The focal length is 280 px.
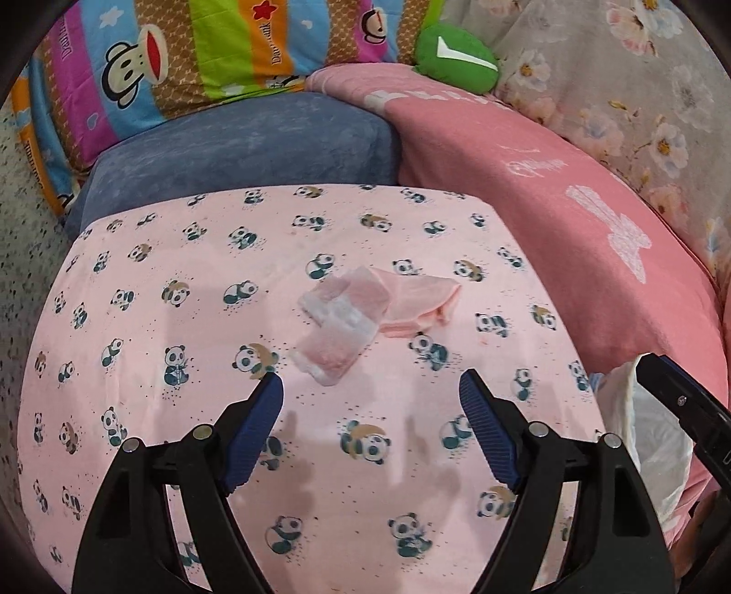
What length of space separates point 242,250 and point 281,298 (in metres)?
0.076

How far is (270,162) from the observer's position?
1.476 ft

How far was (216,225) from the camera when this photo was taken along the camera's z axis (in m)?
0.278

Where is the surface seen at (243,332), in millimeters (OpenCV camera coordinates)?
(-104, 27, 211)

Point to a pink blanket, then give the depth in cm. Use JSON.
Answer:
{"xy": [571, 220], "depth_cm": 34.3}

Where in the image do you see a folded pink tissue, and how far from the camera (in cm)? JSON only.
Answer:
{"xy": [421, 297], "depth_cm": 24.5}

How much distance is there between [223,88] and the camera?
1.744ft

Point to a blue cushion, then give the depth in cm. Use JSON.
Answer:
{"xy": [256, 142], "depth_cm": 44.1}

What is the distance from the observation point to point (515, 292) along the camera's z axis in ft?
0.928

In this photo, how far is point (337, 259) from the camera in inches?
10.59

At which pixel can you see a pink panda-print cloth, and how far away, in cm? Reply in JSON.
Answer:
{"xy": [183, 320], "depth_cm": 20.8}

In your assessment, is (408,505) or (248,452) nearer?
(248,452)

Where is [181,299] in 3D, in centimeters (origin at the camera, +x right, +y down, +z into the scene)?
(-17.7, 0.0, 21.9)

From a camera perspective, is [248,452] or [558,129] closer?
[248,452]

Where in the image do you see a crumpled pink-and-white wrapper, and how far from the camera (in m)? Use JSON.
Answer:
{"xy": [336, 327], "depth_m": 0.203}

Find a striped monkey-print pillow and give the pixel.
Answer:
(183, 50)

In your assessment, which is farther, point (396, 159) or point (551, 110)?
point (551, 110)

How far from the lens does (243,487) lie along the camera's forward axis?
0.144 m

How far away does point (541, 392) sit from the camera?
0.706ft

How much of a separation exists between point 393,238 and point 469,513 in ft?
0.885

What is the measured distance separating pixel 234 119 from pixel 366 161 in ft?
1.155

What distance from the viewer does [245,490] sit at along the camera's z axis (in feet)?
0.471

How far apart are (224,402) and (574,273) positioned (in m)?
0.478
